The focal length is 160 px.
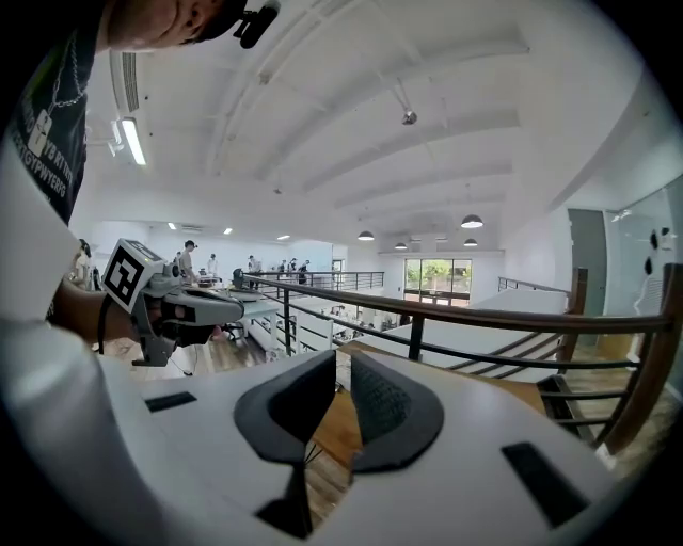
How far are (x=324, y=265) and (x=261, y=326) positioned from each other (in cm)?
394.0

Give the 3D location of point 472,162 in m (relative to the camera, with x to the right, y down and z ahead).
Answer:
(3.021, -2.550, 2.743)

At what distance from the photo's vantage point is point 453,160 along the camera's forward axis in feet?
9.474

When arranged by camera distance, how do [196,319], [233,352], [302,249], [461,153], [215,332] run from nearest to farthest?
[196,319] → [215,332] → [233,352] → [461,153] → [302,249]

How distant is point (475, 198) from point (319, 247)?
5.701 metres

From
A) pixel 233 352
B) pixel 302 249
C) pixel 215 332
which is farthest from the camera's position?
pixel 302 249

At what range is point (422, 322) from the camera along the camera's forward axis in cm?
80.7

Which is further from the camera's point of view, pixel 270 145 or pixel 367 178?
pixel 367 178

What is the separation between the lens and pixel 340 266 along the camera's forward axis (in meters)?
6.229

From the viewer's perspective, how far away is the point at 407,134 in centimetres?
252.0

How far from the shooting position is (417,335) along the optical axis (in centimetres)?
81.1

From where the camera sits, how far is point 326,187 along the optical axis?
15.534 feet

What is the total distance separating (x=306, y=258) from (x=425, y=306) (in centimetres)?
556.8

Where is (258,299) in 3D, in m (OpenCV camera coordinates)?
(-1.150, 0.382, 2.028)

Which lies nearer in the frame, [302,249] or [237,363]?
[237,363]

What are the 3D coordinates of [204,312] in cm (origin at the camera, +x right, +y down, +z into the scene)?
(-17.5, 5.3, 16.2)

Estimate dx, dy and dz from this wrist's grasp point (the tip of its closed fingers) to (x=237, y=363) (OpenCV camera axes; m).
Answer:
(-1.383, 1.157, 1.615)

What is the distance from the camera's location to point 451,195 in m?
4.216

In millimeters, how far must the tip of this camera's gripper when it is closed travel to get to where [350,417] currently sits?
530

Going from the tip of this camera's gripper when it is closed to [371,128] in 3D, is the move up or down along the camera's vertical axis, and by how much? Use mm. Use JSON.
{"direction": "up", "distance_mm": 2796}

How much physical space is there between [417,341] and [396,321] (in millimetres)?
8789

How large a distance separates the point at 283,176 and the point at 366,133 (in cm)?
264.0

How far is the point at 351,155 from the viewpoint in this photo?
3.315 metres

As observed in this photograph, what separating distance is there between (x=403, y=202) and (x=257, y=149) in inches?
182.28

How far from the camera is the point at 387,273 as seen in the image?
22.794ft

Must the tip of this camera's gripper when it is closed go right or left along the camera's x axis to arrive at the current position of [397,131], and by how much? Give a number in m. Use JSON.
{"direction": "right", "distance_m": 1.065}
